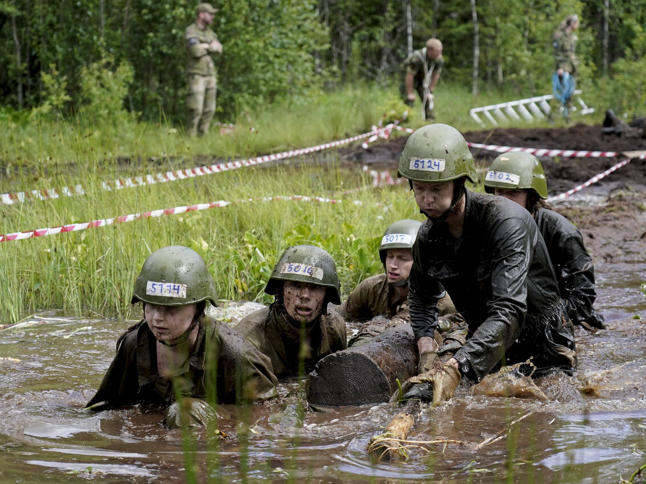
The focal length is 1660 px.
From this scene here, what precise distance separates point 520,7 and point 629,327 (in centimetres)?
4516

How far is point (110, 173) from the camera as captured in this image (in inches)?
650

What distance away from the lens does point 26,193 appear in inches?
628

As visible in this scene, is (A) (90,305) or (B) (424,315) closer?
(B) (424,315)

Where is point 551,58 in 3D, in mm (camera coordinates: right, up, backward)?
(7461, 5999, -53968)

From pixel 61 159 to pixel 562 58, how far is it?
28.7 m

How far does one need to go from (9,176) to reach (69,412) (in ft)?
27.0

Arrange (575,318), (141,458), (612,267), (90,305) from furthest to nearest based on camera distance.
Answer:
(612,267) > (90,305) > (575,318) > (141,458)

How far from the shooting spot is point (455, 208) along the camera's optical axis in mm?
9213

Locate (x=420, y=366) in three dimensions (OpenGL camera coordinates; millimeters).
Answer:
(597, -768, -10183)

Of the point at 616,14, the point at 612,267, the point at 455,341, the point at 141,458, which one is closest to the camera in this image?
the point at 141,458

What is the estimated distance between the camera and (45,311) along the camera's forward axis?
14741 mm

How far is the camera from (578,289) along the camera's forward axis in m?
12.3

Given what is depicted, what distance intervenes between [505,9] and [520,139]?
31.4 meters

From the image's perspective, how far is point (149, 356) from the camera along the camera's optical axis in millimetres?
9634

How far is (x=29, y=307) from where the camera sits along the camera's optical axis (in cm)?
1480

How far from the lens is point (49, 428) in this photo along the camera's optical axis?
9.20 meters

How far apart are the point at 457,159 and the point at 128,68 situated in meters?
28.7

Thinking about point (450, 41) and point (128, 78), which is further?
point (450, 41)

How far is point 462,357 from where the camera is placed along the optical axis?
8.42 m

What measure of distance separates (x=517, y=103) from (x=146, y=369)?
4204 centimetres

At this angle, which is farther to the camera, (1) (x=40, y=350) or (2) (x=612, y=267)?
(2) (x=612, y=267)

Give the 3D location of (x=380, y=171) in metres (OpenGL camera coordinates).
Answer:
(1.06, 1.31, -30.63)
